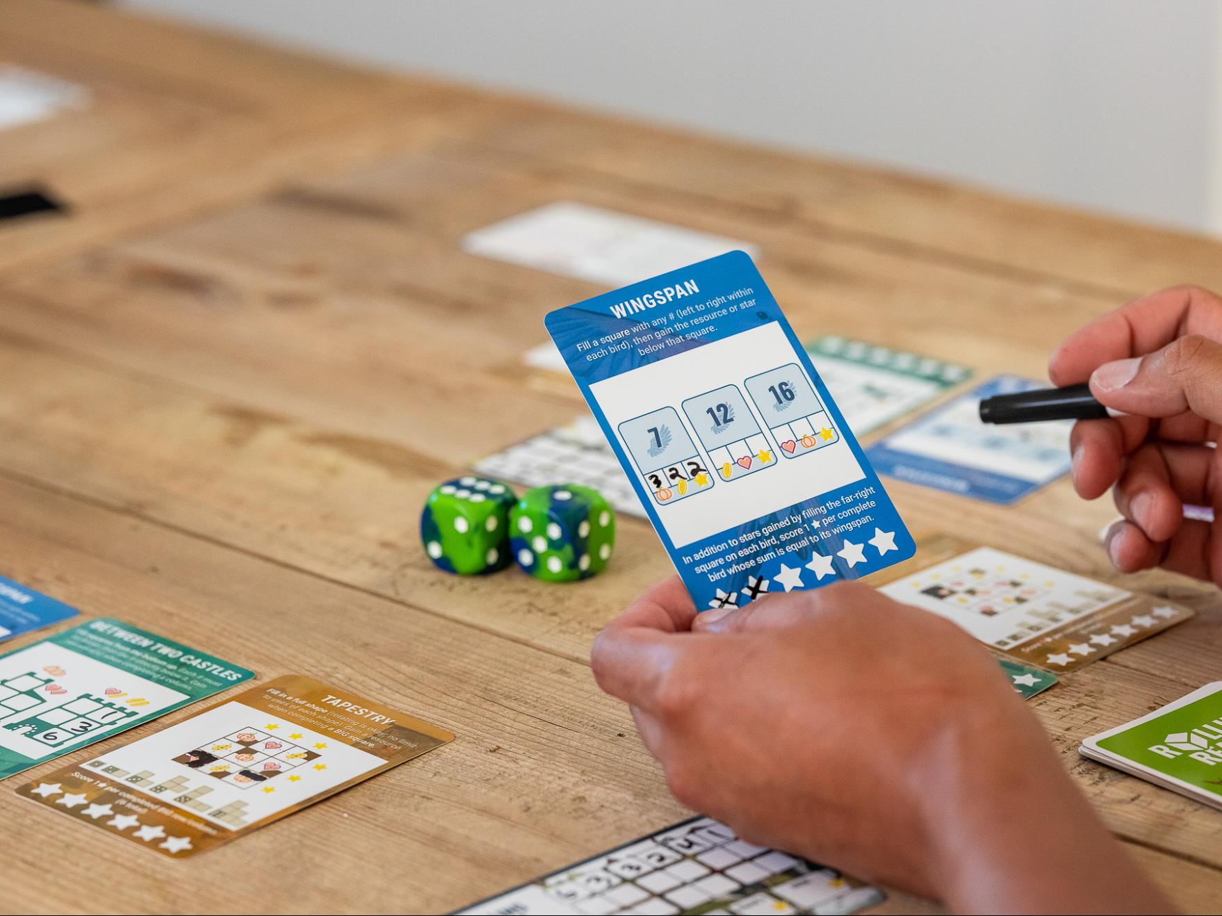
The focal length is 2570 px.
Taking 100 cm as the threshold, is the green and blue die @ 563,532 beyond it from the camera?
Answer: no
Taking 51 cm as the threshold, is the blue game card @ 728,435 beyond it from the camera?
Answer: yes
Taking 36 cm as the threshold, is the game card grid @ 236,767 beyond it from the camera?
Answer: yes
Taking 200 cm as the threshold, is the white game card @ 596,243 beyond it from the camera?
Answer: no
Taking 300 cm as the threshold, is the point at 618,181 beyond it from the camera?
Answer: no
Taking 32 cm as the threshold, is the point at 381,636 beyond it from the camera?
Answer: yes
